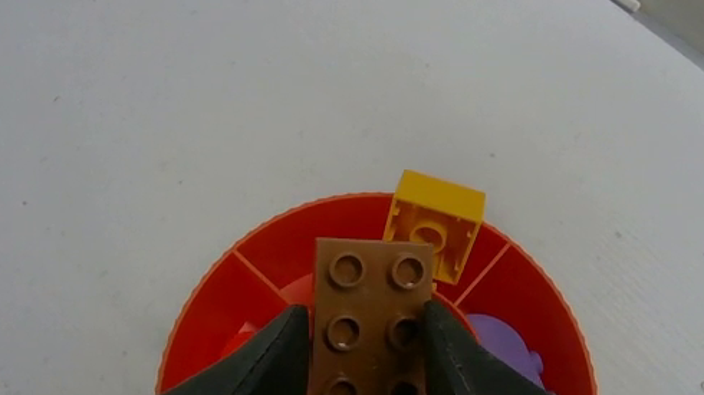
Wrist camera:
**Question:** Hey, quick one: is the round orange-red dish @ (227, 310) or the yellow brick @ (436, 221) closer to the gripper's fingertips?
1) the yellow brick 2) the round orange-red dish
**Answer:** 1

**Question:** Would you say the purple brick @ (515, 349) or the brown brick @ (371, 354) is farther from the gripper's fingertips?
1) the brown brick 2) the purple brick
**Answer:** 2

